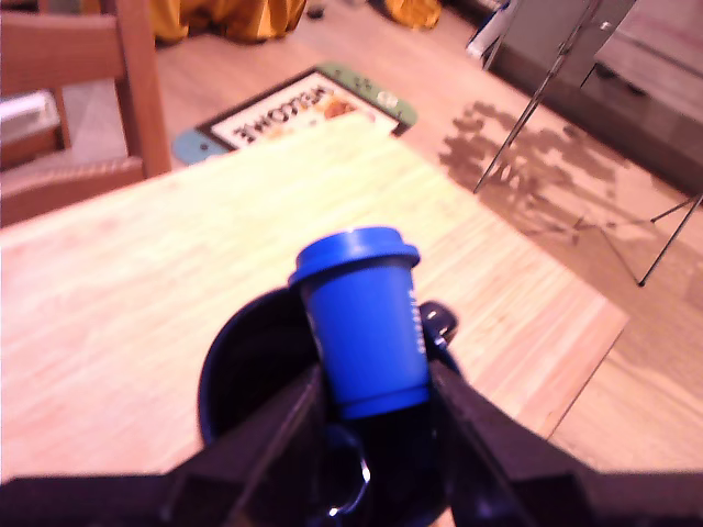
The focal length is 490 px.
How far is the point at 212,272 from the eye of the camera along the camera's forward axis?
0.276 meters

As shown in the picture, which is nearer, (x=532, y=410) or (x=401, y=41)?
(x=532, y=410)

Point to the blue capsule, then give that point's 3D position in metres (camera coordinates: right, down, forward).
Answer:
[363, 318], at (0.002, 0.012, 0.116)

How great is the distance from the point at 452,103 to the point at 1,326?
1.974m

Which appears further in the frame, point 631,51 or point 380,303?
point 631,51

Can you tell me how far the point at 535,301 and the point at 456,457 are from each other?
25.0cm

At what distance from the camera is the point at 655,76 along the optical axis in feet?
4.566

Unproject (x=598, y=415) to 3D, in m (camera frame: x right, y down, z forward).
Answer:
(0.580, 0.353, 1.190)

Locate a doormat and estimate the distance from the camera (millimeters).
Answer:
(297, 104), 1674 millimeters

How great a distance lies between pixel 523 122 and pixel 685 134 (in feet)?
2.397

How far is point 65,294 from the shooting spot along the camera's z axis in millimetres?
245

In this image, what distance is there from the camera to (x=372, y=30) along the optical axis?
2219 mm

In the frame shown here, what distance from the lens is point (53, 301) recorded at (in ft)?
0.791

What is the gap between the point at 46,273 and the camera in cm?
25.0

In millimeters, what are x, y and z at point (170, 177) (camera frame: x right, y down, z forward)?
(-117, -58, 315)

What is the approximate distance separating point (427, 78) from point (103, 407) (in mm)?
2086

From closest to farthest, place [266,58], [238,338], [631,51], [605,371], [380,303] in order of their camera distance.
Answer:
1. [380,303]
2. [238,338]
3. [605,371]
4. [631,51]
5. [266,58]

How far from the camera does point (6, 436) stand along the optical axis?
199 mm

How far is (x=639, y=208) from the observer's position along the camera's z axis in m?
1.864
